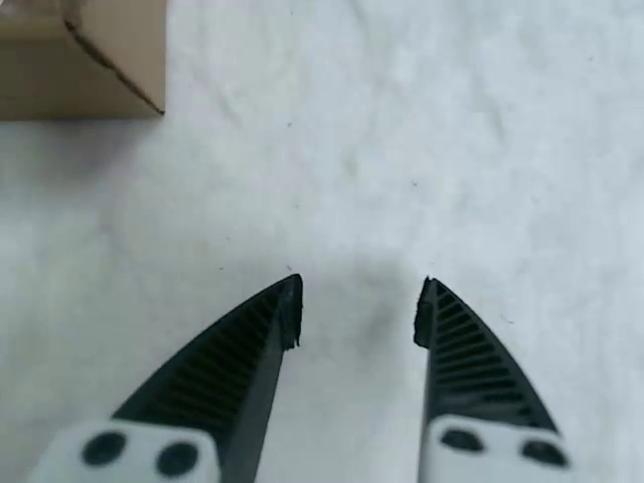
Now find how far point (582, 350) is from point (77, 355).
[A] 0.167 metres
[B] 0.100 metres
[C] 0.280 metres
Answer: A
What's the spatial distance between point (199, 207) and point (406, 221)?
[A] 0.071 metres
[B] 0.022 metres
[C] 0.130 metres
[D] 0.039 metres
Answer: A
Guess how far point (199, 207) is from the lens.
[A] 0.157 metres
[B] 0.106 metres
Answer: A
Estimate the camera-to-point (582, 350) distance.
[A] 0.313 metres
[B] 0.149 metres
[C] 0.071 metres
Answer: B
